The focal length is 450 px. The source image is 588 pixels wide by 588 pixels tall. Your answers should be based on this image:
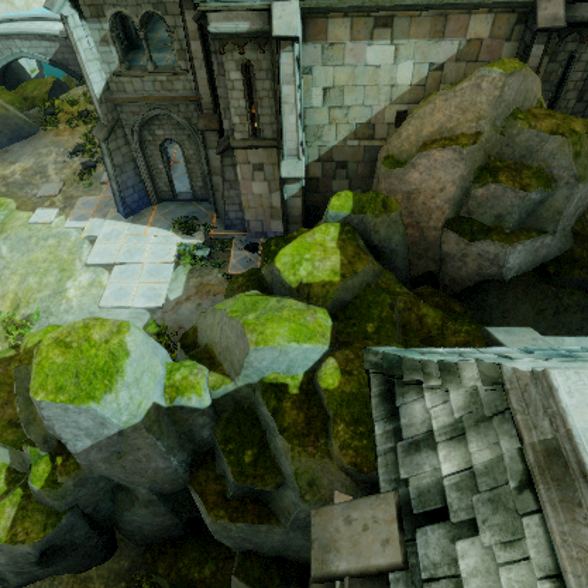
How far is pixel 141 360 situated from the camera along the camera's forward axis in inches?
379

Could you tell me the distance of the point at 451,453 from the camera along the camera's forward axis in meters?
4.40

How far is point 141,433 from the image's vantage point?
9258 mm

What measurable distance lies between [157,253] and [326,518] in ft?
49.0

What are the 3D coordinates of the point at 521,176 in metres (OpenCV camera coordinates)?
(6.04, -3.09, 11.92)

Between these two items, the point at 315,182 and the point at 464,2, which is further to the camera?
the point at 315,182

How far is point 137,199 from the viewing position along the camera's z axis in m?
19.6

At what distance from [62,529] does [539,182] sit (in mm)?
14587

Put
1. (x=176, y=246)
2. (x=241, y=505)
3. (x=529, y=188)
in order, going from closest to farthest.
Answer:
(x=241, y=505), (x=529, y=188), (x=176, y=246)

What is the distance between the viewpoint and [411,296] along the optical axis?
11.8 meters

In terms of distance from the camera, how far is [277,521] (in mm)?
9879

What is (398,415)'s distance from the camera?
5165 mm

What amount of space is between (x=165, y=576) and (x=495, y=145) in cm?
1504

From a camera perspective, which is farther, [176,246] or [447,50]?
[176,246]

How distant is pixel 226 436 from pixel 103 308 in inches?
344

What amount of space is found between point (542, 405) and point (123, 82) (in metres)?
17.1

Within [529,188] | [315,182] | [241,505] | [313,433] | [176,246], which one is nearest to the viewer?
[313,433]

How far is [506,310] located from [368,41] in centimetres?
881

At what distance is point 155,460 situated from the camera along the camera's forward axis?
988 cm

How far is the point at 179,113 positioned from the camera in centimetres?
1701

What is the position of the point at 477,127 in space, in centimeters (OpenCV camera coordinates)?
(486, -439, 1193)

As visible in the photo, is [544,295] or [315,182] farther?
[315,182]

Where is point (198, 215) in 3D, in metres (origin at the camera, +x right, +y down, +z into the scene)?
(-4.13, -3.40, 19.66)
